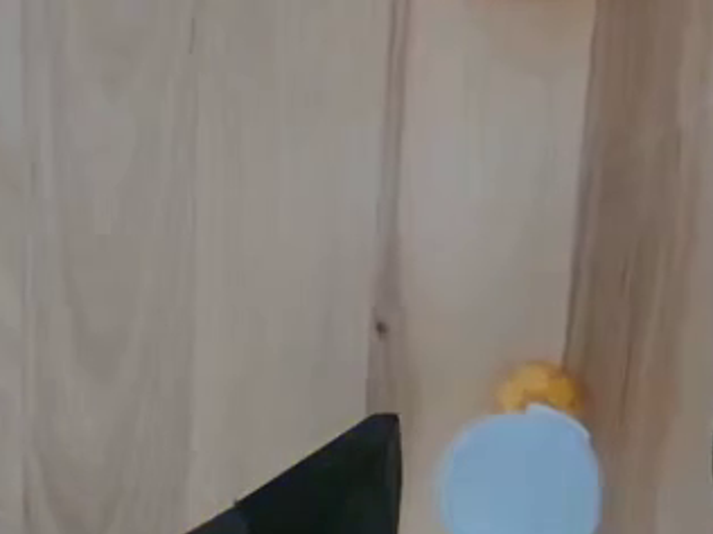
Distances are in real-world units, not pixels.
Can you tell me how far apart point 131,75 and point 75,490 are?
0.362 ft

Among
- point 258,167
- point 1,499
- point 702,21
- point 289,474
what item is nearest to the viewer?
point 289,474

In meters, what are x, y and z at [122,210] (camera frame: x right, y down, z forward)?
(-0.057, -0.014, 0.201)

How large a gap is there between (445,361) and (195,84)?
0.301 ft

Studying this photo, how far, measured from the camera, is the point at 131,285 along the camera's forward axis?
0.20m

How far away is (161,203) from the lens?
19.8 cm

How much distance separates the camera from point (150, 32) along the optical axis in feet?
0.64

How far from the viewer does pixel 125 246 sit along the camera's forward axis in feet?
0.66

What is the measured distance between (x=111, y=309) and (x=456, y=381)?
0.301ft

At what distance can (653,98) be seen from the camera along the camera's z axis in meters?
0.16

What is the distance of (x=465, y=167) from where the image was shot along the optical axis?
17.5 centimetres

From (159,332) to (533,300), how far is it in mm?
97

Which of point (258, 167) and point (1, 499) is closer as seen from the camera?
point (258, 167)

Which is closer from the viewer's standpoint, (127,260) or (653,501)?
(653,501)

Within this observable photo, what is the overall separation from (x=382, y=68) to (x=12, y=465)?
14.6 centimetres

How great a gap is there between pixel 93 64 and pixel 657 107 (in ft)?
0.46

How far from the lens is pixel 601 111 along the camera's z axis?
16.5cm

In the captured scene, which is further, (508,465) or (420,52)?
(420,52)

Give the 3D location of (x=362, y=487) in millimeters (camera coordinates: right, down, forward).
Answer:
(1, 26, 85)

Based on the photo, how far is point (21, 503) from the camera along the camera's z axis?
0.705 feet

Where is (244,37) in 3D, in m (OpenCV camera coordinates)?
(-0.025, -0.055, 0.189)

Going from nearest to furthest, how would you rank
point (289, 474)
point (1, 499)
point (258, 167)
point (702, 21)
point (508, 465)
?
point (289, 474) < point (508, 465) < point (702, 21) < point (258, 167) < point (1, 499)

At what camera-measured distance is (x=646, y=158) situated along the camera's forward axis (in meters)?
0.16
